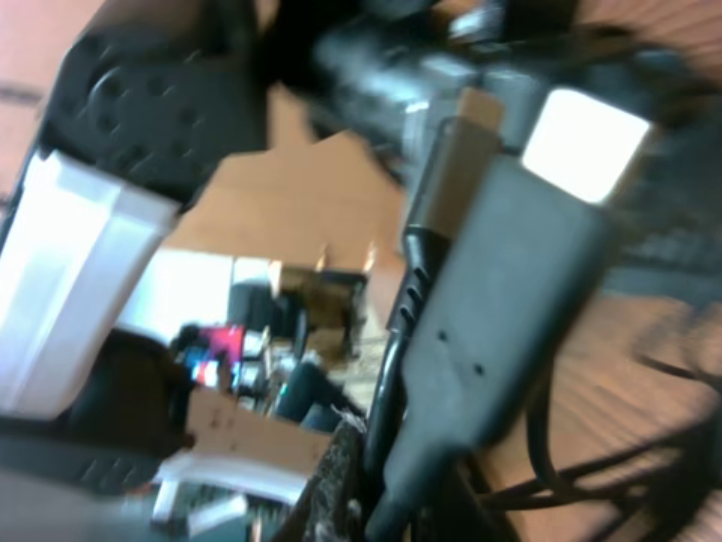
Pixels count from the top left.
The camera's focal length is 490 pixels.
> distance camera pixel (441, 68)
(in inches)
5.6 in
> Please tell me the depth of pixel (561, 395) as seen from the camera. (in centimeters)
41.9 cm
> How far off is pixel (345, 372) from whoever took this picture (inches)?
150.4 in
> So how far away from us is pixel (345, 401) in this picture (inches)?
89.5 in
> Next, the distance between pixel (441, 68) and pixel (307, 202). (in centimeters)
83.7 cm
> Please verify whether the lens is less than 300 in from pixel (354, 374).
yes
